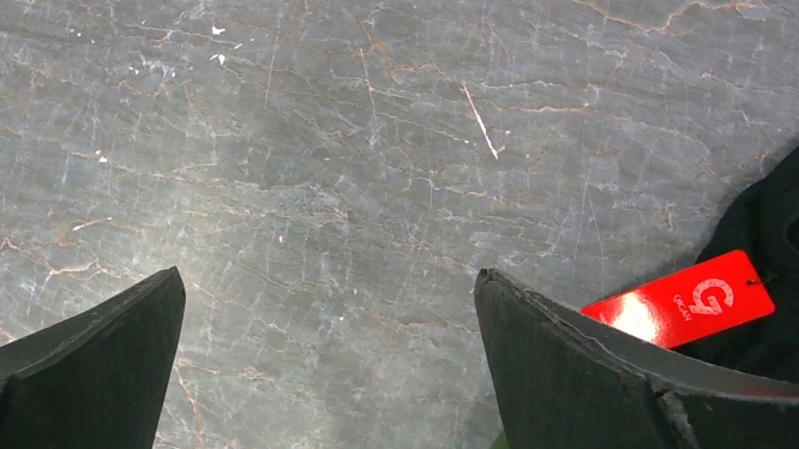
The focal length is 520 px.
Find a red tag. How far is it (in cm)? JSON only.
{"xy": [682, 298], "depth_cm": 38.8}
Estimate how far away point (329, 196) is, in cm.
42.1
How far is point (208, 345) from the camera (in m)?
0.41
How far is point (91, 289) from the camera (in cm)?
41.9
